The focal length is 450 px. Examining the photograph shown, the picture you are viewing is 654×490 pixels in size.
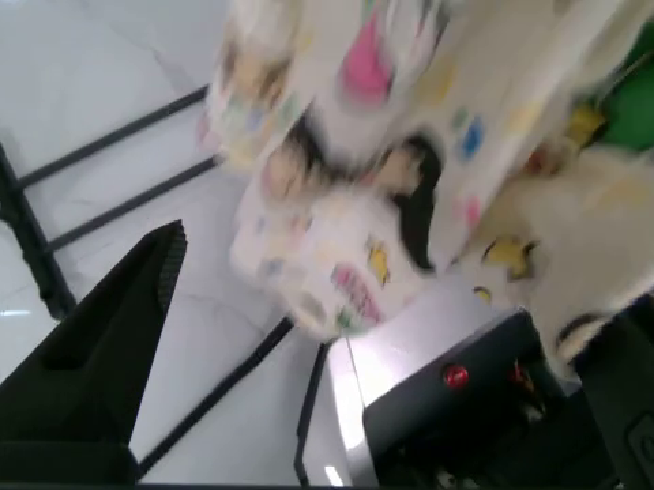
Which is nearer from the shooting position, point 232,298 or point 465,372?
point 465,372

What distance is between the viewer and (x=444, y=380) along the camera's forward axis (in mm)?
560

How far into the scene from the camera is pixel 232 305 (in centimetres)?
82.5

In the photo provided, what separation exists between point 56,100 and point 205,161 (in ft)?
1.09

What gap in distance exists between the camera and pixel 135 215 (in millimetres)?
854

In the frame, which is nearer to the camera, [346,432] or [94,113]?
[346,432]

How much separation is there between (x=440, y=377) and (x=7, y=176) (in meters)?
0.86

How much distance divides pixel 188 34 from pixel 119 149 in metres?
0.29

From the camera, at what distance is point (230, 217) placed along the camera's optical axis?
86.1 cm

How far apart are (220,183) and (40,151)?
36.3cm

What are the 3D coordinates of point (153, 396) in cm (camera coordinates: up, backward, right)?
(-26.9, -77.5, -30.7)

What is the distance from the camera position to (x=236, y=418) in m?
0.78

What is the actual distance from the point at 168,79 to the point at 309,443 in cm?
76.5

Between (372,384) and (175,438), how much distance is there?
415mm

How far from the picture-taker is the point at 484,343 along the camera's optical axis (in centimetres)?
57.4

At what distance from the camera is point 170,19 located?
945mm

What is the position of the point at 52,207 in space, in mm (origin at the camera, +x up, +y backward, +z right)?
(72, -847, -533)

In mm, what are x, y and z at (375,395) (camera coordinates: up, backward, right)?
(-188, -553, 60)

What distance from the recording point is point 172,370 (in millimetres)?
793

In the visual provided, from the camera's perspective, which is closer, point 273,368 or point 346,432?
point 346,432

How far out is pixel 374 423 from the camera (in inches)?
21.51
